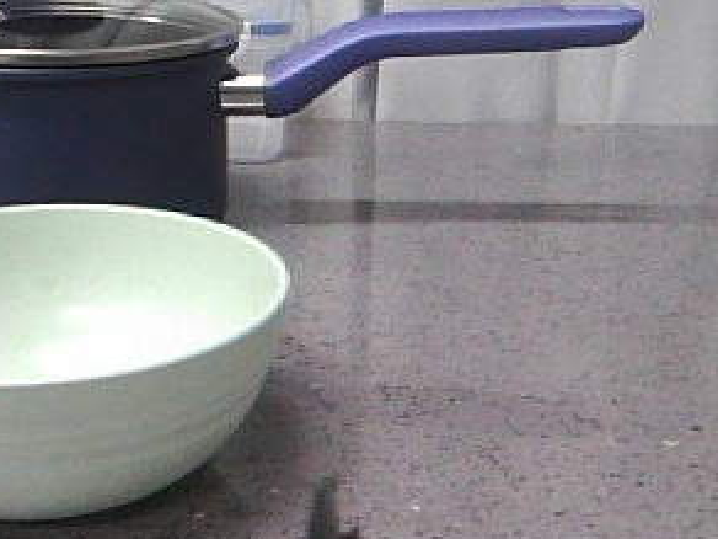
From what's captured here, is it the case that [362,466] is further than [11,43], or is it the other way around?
[11,43]

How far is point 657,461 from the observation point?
1.165 feet

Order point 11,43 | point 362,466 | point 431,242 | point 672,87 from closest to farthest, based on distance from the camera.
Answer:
1. point 362,466
2. point 11,43
3. point 431,242
4. point 672,87

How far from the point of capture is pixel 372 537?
0.310 m

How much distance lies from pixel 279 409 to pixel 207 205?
16.0 cm

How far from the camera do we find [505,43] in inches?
20.07

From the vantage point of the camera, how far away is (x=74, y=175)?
0.461 metres

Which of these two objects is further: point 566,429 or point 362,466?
point 566,429

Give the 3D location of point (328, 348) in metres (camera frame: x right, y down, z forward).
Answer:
(-0.011, 0.028, 0.424)

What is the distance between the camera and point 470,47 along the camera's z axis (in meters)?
0.511

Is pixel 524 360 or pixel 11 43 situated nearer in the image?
pixel 524 360

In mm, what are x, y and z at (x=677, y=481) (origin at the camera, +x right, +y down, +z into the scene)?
(89, 59, 346)

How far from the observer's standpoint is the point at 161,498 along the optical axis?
1.064 ft

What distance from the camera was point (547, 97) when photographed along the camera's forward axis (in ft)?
2.534

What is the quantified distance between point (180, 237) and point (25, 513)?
0.114 metres

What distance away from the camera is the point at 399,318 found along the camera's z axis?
0.453 m

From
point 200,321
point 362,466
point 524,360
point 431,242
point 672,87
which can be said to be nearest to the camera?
point 362,466

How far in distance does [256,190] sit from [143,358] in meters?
0.244

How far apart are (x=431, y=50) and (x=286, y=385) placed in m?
0.182

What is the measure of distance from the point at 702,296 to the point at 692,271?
3.0cm

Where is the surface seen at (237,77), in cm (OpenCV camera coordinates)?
(-5.2, -8.2, 51.5)

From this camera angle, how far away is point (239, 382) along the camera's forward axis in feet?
0.987

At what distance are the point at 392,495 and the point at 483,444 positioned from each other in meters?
0.042
